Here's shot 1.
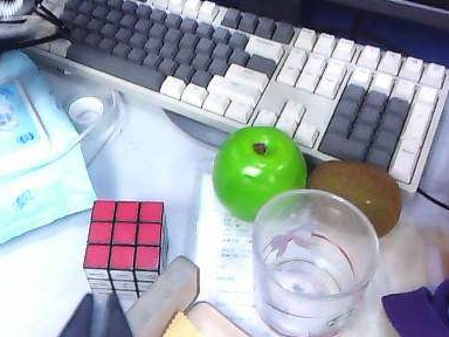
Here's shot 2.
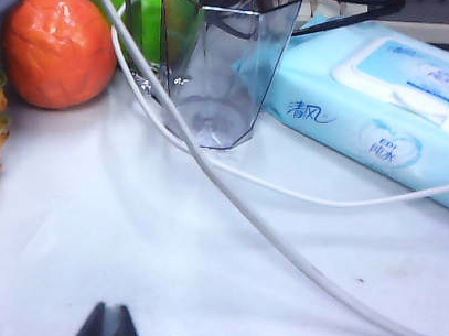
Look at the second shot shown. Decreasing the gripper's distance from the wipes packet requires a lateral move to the right.
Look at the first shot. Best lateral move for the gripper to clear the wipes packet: right.
